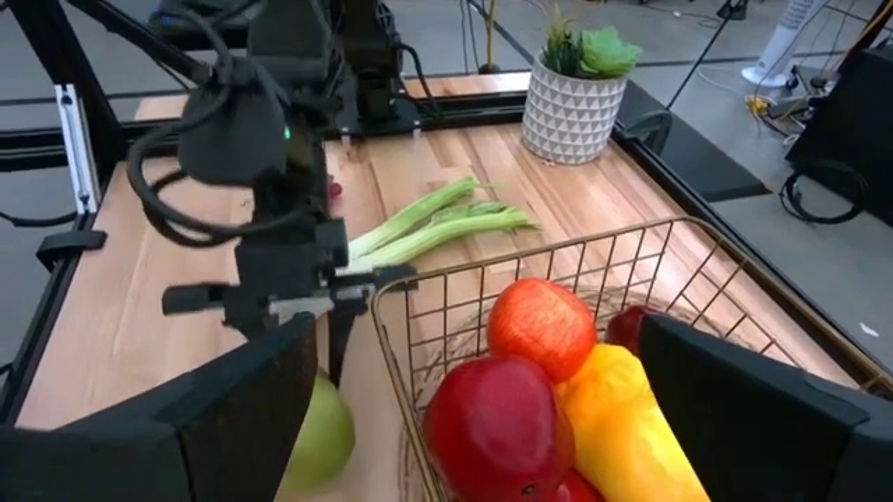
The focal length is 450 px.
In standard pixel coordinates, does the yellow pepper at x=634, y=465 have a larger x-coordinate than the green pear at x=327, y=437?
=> Yes
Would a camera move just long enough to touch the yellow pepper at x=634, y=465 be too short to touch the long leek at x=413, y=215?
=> Yes
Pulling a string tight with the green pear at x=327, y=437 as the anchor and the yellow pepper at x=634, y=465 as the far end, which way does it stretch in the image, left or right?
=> Right
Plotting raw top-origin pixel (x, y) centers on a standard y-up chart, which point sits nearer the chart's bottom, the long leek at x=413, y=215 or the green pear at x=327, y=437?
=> The long leek
